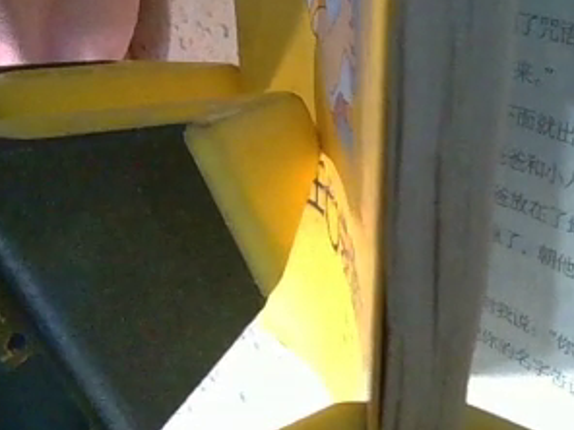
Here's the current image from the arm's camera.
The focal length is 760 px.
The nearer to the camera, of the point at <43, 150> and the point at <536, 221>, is the point at <43, 150>.
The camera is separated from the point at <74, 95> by eighteen centimetres.
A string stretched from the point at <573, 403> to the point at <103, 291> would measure ten centimetres.
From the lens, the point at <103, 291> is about thirteen centimetres away.
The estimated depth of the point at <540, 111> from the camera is thirteen centimetres.
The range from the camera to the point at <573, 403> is fifteen centimetres.
